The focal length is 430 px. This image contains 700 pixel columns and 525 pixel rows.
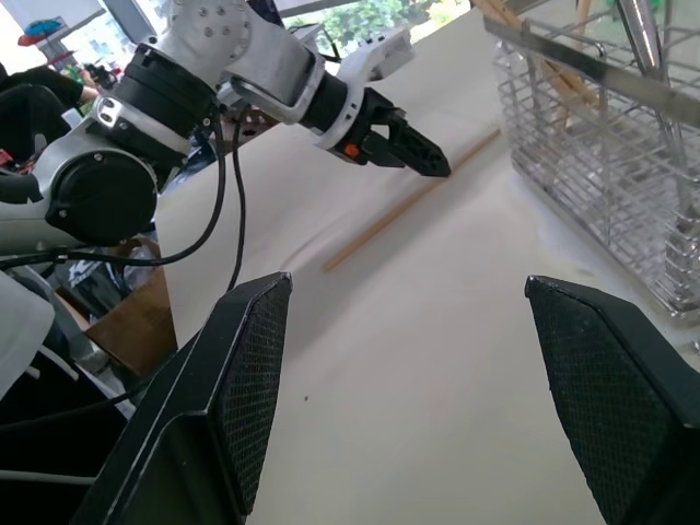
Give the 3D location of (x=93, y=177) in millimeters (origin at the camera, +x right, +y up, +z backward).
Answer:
(-155, 52, -265)

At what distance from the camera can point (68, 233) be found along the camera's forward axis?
27.7 centimetres

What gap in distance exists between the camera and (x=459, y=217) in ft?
1.237

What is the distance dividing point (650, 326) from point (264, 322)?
0.216ft

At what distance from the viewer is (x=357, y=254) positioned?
0.392 m

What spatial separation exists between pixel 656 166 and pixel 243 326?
0.216 meters

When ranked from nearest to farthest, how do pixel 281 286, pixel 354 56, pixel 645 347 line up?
pixel 645 347 → pixel 281 286 → pixel 354 56

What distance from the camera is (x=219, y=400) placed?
5.9 centimetres

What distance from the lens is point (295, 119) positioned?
0.345 m

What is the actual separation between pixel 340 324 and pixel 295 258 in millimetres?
110

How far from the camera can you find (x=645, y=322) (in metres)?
0.071

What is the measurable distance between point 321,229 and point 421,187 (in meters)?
0.109

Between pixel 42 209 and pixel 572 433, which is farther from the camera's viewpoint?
pixel 42 209

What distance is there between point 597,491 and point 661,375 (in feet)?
0.083

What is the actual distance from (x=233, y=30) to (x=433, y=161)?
201 millimetres

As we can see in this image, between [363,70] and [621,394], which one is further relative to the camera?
[363,70]

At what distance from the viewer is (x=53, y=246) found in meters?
0.296

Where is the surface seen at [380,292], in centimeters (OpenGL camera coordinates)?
(2.9, -2.5, -34.7)

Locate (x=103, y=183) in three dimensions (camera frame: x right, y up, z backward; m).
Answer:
(-0.152, 0.049, -0.270)

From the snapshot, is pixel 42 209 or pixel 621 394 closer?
pixel 621 394

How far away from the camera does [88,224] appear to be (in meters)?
0.275

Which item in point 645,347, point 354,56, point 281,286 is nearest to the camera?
point 645,347

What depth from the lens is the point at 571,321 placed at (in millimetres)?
81
